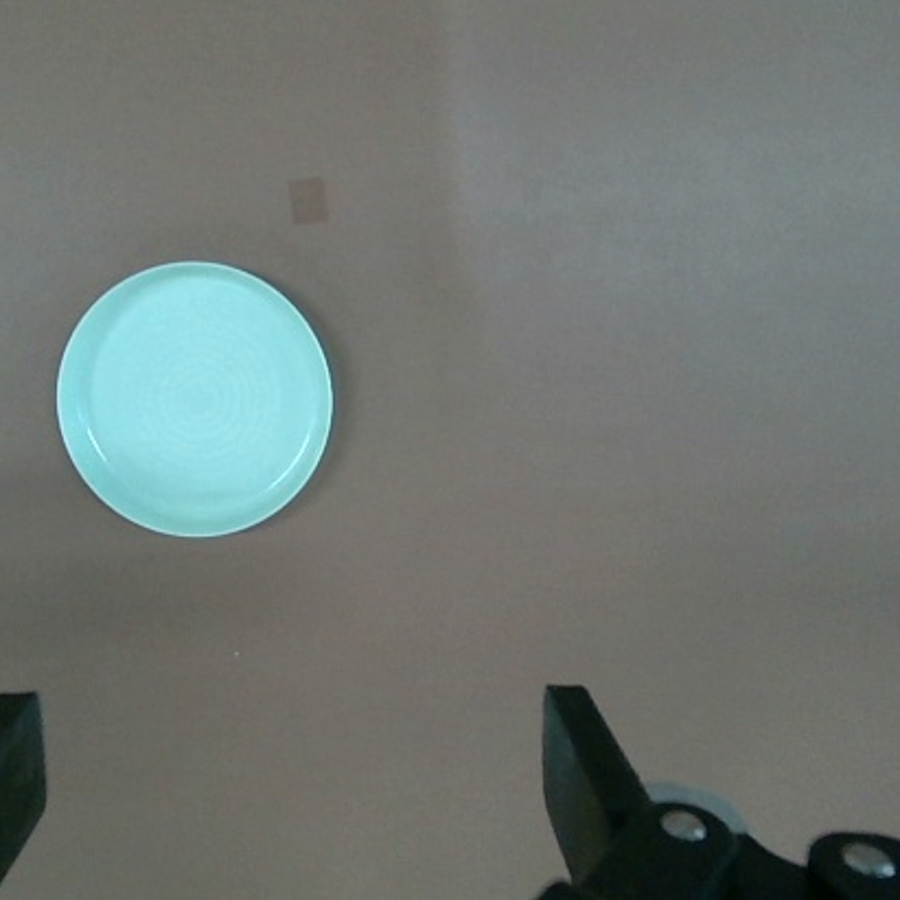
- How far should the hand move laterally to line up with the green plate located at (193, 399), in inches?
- left 3.8 in
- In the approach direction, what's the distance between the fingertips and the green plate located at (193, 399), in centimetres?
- 42.0 cm
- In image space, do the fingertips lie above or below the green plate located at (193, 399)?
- below
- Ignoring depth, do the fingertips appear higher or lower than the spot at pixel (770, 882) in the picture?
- higher
